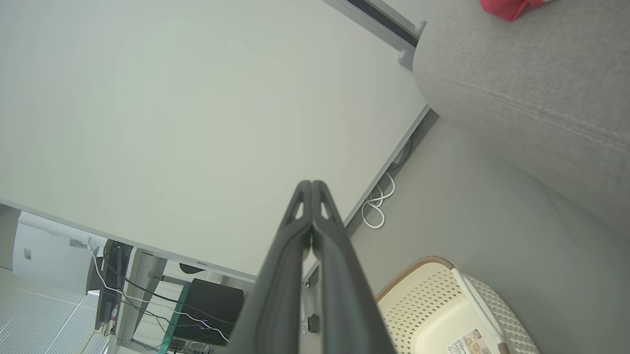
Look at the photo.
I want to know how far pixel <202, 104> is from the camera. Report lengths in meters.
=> 0.663
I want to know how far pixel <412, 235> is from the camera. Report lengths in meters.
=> 0.704
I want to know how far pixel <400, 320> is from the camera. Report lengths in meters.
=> 0.544
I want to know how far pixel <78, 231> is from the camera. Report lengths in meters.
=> 0.824
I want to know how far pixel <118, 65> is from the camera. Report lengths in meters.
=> 0.593
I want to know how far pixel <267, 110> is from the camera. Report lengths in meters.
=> 0.693
